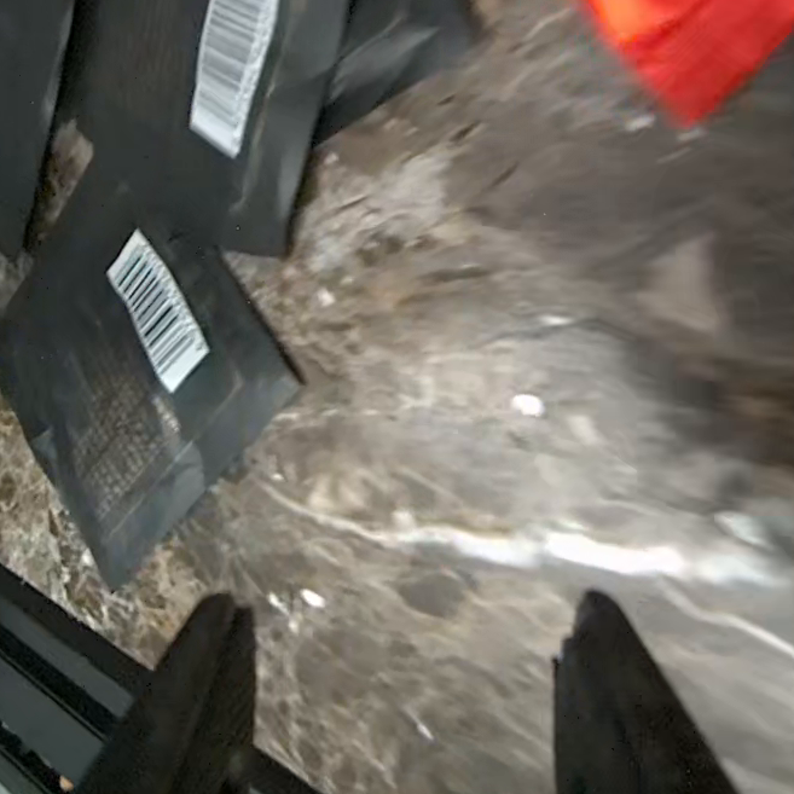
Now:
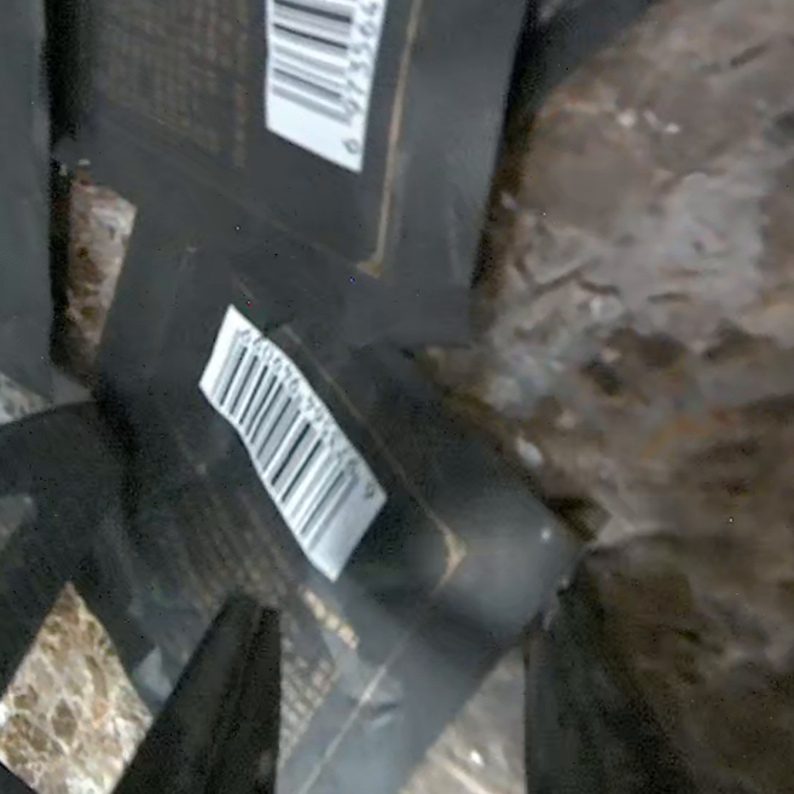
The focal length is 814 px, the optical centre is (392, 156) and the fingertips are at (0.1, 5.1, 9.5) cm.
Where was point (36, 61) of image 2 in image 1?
[57, 56]
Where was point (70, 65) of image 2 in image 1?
[77, 62]
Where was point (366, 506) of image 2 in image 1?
[196, 354]
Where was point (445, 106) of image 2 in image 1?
[283, 131]
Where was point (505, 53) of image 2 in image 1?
[314, 112]
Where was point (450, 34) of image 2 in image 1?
[289, 94]
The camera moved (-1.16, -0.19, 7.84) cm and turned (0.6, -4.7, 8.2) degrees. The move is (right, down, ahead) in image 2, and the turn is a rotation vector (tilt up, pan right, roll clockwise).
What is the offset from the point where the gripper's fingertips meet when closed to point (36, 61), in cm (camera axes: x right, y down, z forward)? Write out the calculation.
Same point in image 1: (57, 56)
Lens distortion: small
With the camera's turn undone = (57, 56) rotated by (-0.6, 4.7, -8.2) degrees = (123, 110)
Shift in x = 123 - 36 = 87 px
Pixels from centre = 123 - 392 = -269 px
Depth = (focal length * move right - pixels from centre * move ahead) / shift = (814 * (-1.16) - (-269) * 7.84) / 87 = (-944.24 - (-2108.96)) / 87 = 1164.72 / 87 = 13.4 cm
Right of the camera = (x - centre x) * depth / focal length = (36 - 392) * 13.4 / 814 = -5.9 cm
Down from the camera = (y - centre y) * depth / focal length = (61 - 156) * 13.4 / 814 = -1.6 cm
Offset = (right, down, depth) - fingertips = (-5.9, -1.6, 13.4) - (0.1, 5.1, 9.5) = (-6.0, -6.7, 3.9) cm
Is that point where the fingertips would close? no
